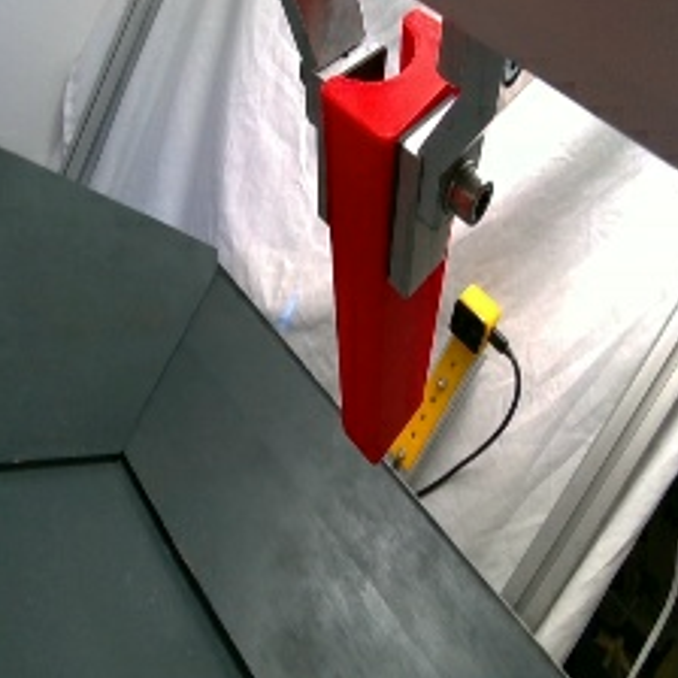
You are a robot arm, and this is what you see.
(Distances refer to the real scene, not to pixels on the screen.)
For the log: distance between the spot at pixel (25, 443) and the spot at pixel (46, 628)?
5.3 inches

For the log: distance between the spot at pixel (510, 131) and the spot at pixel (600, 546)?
14.6 inches

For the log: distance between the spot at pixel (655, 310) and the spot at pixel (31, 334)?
24.3 inches

